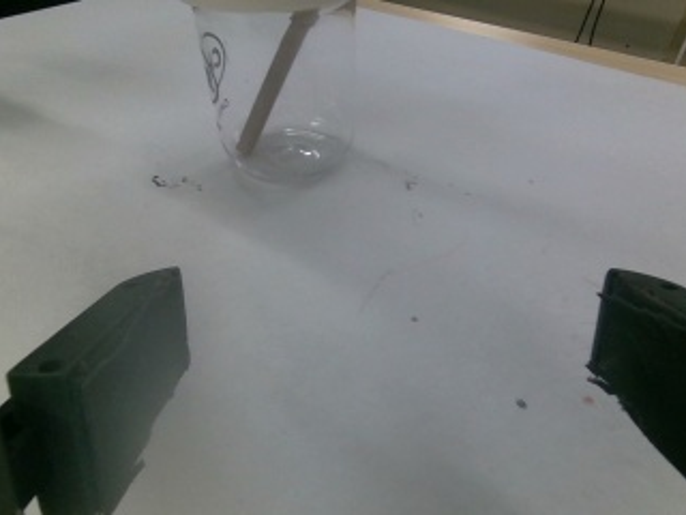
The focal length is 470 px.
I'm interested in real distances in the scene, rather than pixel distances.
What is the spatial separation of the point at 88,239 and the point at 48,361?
0.553 ft

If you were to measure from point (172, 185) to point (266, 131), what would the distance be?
0.200 feet

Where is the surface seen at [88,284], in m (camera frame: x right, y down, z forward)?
(-0.104, 0.011, 0.190)

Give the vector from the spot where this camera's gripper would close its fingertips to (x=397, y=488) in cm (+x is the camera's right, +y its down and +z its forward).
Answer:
(0.6, 5.8, 1.8)

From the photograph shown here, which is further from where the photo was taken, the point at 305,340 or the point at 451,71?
the point at 451,71

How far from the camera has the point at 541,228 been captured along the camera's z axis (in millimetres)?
213

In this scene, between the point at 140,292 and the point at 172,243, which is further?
the point at 172,243

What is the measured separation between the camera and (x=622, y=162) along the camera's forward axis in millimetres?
253

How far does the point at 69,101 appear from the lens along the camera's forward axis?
317mm

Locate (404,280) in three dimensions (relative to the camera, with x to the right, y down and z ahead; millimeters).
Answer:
(25, 9, 190)

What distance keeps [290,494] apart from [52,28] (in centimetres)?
48.8

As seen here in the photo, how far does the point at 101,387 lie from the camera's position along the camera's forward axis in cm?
6.3

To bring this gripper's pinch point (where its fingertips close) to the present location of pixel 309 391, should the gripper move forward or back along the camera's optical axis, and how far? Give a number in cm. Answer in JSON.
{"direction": "forward", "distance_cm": 4.1}

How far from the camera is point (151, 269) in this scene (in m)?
0.20

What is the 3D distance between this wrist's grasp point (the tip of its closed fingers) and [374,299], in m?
0.07

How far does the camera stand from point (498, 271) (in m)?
0.19

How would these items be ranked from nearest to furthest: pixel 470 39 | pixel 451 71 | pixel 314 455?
pixel 314 455 < pixel 451 71 < pixel 470 39

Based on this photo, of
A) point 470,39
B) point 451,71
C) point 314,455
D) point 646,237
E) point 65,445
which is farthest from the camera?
point 470,39

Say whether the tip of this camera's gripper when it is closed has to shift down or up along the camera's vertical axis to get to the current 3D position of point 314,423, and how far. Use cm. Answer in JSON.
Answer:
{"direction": "down", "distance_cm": 4.5}

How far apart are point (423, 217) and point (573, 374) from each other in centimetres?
9.4

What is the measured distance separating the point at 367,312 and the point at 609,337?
102 mm

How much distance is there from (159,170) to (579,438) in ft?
0.75

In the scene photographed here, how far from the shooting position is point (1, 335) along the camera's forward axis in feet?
0.56

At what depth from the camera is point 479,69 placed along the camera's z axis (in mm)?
348

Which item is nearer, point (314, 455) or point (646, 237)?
point (314, 455)

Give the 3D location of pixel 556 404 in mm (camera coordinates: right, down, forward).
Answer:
(68, 47, 148)

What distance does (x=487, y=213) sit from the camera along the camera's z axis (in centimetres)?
22.1
